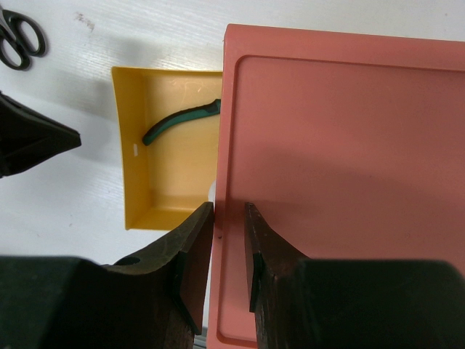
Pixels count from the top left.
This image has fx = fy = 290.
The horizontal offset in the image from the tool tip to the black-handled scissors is 263 mm left.
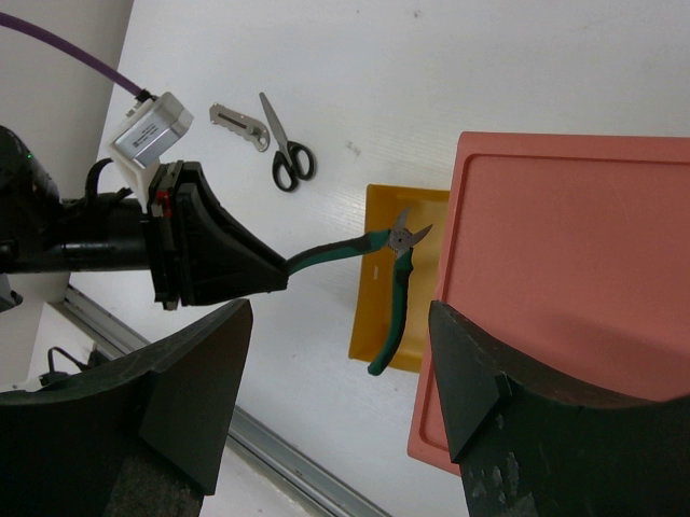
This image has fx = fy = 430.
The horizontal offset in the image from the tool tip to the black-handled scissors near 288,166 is 84 mm left.
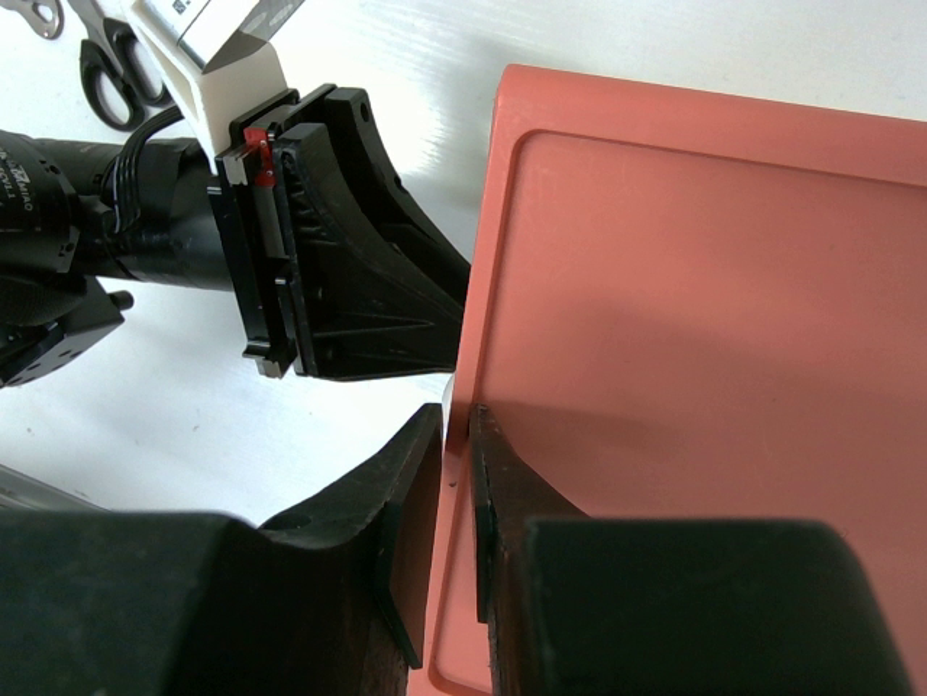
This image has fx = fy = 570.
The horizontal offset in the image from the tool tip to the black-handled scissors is 237 mm left.
